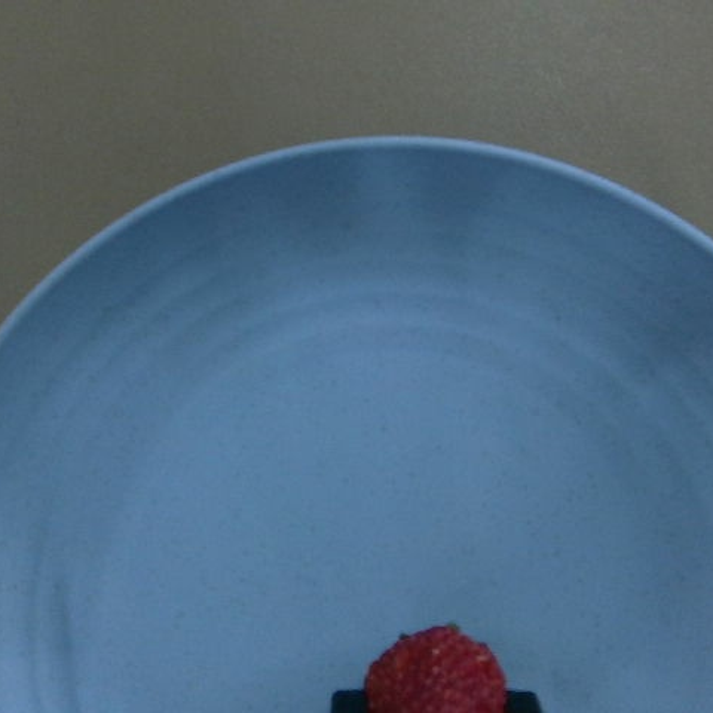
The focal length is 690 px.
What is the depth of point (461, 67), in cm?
19.2
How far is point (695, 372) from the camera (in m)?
0.168
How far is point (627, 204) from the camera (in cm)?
16.6
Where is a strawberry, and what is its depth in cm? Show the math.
Location: (434, 672)
Edge pixels: (369, 669), (501, 669)
Size in the image = 501 - 369 = 132 px
Real size ≈ 2.4 cm
Depth = focal length × real size / size in the image = 690 × 2.4 / 132 = 12.5 cm
